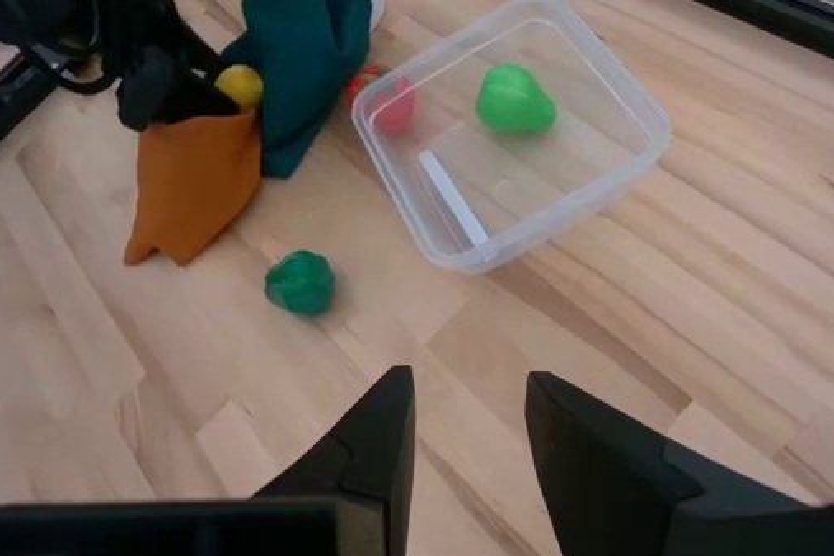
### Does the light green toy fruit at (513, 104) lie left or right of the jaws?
Right, I think.

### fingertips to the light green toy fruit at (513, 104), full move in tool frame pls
Go 6.0 cm to the right, 5.4 cm up and 32.1 cm forward.

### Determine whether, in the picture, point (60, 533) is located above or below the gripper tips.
Point (60, 533) appears below the gripper tips in the picture.

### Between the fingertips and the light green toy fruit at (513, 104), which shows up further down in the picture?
The fingertips are further down in the picture.

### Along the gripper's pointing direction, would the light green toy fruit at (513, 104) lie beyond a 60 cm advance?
no

